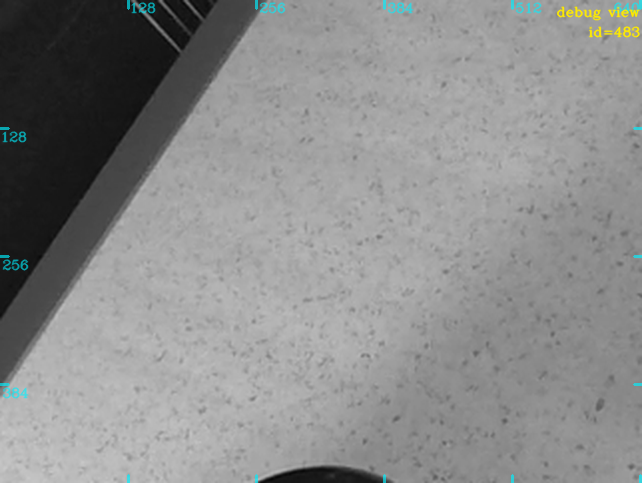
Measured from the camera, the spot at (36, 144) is 63.7 cm away.
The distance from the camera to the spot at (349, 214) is 46.8 cm.
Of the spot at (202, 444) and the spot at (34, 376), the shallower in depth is the spot at (202, 444).
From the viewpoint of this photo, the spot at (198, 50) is 70.0 cm away.
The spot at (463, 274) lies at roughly 40.0 cm from the camera.
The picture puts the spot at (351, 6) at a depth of 58.8 cm.
